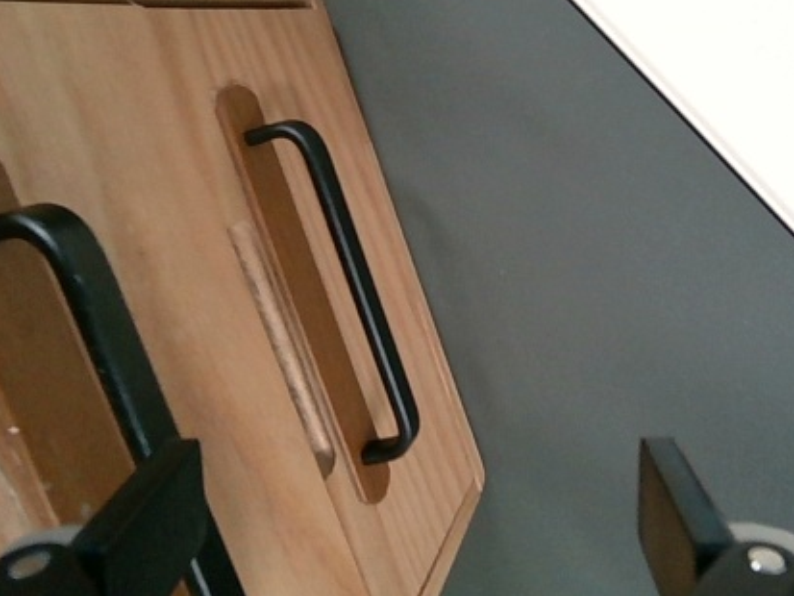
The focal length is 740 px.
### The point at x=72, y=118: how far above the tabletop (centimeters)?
22.3

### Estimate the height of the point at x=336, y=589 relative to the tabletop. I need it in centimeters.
18.8

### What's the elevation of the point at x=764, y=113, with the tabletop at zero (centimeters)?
0.0

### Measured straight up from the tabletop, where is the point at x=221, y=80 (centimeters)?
13.0

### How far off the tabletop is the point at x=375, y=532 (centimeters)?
14.5

